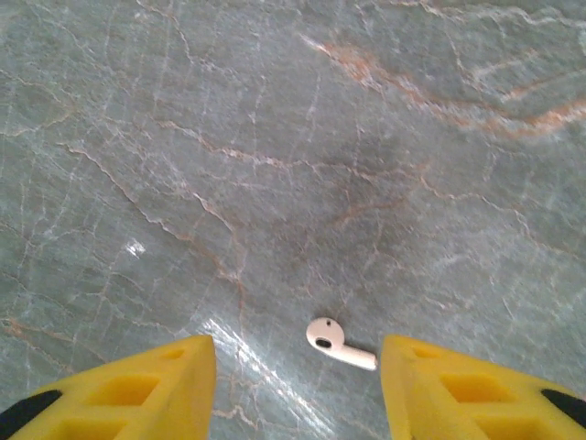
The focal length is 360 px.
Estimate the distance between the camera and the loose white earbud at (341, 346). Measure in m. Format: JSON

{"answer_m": 0.148}

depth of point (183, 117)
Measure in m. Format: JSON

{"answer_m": 0.153}

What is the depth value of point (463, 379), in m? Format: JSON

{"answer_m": 0.071}

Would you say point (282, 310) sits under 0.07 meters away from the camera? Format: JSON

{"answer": false}

